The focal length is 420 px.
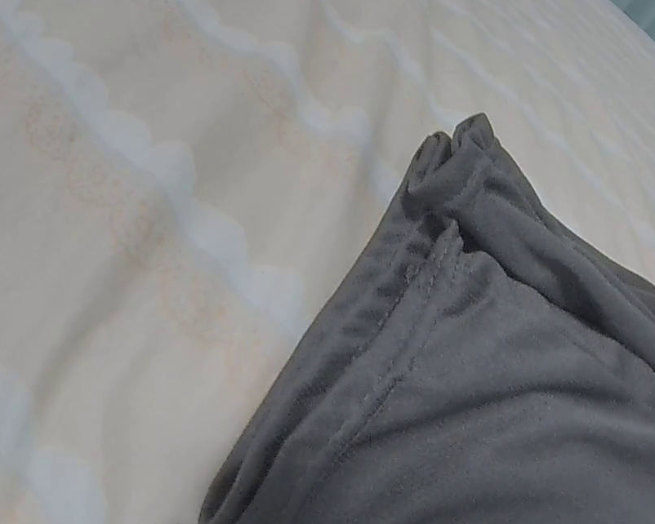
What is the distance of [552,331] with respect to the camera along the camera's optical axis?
0.451ft

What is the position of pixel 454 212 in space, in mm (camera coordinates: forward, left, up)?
(155, -47, 19)

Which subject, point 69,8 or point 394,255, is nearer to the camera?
point 394,255

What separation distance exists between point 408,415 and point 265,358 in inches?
1.70

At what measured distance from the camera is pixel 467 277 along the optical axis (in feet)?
0.47

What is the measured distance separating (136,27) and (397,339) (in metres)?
0.18

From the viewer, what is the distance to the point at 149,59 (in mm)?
169

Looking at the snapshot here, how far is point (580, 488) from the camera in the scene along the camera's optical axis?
106 millimetres

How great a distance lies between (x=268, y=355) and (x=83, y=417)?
0.05 meters

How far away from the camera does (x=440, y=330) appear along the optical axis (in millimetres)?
130

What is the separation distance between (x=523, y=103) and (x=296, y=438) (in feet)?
0.90

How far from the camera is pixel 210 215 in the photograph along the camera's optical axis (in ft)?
0.45

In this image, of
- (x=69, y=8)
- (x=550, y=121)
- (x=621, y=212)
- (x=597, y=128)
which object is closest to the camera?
(x=69, y=8)

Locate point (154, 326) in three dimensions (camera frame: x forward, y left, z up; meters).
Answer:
(0.112, 0.047, -0.017)

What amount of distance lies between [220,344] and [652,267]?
0.870 ft

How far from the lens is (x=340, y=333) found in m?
0.12

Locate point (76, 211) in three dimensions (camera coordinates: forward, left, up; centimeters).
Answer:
(12.2, 7.7, 1.7)

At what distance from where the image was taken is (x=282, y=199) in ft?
0.49

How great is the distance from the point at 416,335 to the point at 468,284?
31 mm

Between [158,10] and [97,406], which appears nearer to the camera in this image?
[97,406]

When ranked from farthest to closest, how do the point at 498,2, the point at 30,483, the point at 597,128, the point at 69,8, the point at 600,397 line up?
the point at 498,2, the point at 597,128, the point at 69,8, the point at 600,397, the point at 30,483

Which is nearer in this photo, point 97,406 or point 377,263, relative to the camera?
point 97,406

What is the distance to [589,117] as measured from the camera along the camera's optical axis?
1.025 ft
